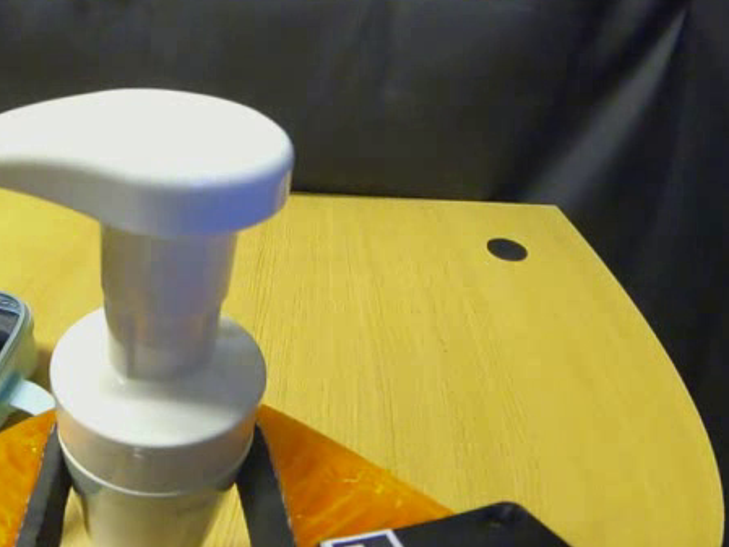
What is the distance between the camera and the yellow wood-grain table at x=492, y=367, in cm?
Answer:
53
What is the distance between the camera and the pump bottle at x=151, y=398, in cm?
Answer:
9
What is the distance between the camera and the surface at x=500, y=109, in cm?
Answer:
78
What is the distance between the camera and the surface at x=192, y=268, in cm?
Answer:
8
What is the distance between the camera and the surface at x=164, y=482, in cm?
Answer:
10
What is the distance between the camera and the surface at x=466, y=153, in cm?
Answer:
81
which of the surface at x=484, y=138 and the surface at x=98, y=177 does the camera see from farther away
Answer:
surface at x=484, y=138
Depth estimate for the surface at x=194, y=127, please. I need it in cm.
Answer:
7
